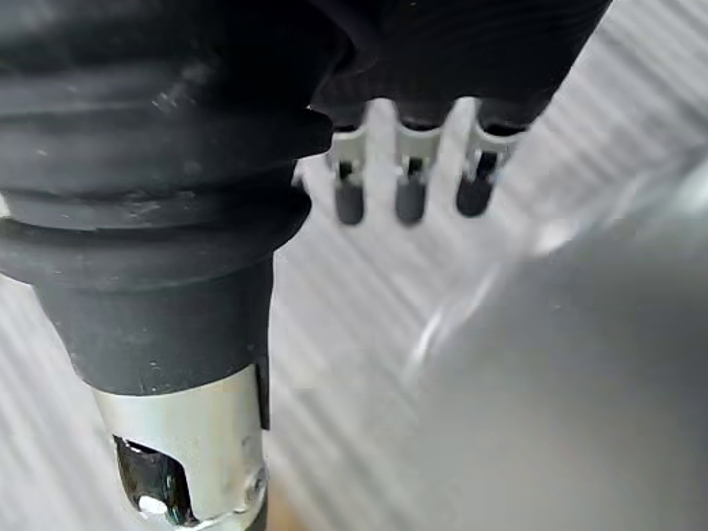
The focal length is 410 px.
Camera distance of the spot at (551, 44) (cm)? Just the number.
8.3
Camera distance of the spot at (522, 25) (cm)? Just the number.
7.6
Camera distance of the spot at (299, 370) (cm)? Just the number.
71.4
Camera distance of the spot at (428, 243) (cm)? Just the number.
62.3
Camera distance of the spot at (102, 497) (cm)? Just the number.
94.5
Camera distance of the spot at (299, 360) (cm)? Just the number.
71.4
